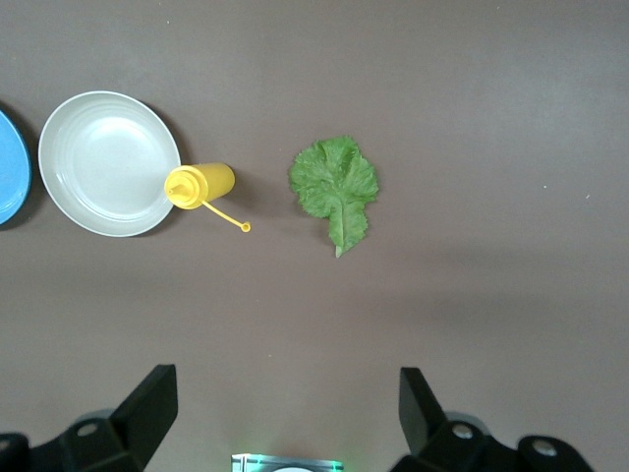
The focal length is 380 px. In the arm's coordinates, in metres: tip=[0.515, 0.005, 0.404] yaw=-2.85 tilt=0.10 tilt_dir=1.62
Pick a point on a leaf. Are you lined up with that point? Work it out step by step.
Leaf: at (332, 179)
Going straight down, the gripper lands at: (313, 220)
Offset right in the image ~ 0.029 m
Offset up in the image ~ 0.062 m
Image right, in the arm's axes = (cos(yaw), sin(yaw)) = (cos(-2.85), sin(-2.85)) = (-0.958, -0.287)
Image up, in the arm's axes = (-sin(yaw), cos(yaw)) = (0.287, -0.958)
Move = offset right * image right + offset up * image up = 0.029 * (-0.958, -0.287) + 0.062 * (0.287, -0.958) = (-0.010, -0.068) m
New position = tip + move = (0.515, 0.005) + (-0.010, -0.068) = (0.505, -0.063) m
Distance to move = sqrt((-0.010)**2 + (-0.068)**2) = 0.069 m
Lined up (within 0.02 m)? 0.069 >= 0.02, so no
